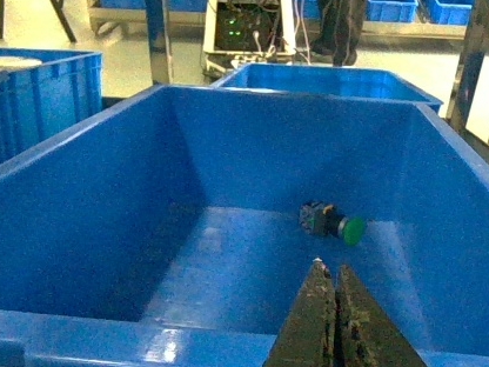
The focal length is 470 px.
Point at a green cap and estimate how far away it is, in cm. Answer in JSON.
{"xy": [353, 231], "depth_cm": 58.1}
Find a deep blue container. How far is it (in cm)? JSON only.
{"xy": [102, 295], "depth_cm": 45.5}
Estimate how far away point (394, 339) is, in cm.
7.5
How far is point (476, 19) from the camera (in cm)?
93.4
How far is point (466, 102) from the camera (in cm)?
100.4
